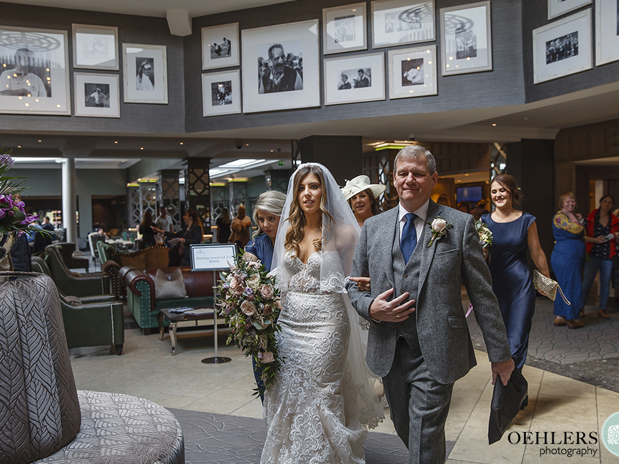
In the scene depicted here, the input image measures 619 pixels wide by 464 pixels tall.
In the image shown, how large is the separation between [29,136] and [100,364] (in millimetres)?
7367

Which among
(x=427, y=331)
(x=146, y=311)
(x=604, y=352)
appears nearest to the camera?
(x=427, y=331)

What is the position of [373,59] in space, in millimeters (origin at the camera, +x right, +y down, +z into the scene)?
(1014, -2751, 8499)

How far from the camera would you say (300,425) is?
305cm

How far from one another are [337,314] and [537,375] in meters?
3.25

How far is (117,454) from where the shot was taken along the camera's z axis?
6.26 feet

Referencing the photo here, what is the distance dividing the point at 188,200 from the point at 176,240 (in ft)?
21.4

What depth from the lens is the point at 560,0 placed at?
7191 millimetres

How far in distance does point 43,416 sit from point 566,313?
735cm

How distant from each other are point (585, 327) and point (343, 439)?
589cm

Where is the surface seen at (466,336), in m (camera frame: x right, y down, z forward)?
(0.74, 0.50, 2.52)

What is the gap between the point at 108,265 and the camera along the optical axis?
9522mm

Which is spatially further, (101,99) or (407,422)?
(101,99)

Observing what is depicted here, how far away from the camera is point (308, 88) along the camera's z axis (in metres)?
8.83

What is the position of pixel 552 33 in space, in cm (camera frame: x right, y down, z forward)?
(335, -275, 734)

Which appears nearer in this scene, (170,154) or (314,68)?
(314,68)

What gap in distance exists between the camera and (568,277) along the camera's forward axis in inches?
301

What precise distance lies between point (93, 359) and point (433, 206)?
18.1ft

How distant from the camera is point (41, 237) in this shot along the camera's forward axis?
12.9 metres

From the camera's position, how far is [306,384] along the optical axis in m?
3.09

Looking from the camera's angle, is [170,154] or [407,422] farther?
[170,154]

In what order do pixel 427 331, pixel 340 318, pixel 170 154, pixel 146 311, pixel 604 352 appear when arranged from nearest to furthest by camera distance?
pixel 427 331 < pixel 340 318 < pixel 604 352 < pixel 146 311 < pixel 170 154

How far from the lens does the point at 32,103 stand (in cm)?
870
